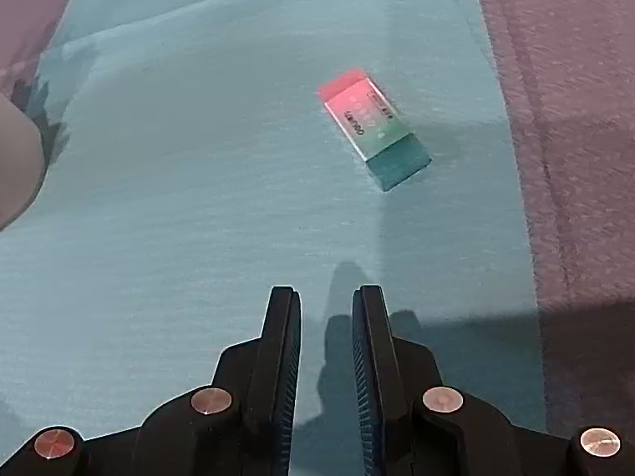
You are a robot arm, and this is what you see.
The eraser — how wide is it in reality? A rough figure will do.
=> Roughly 20 mm.
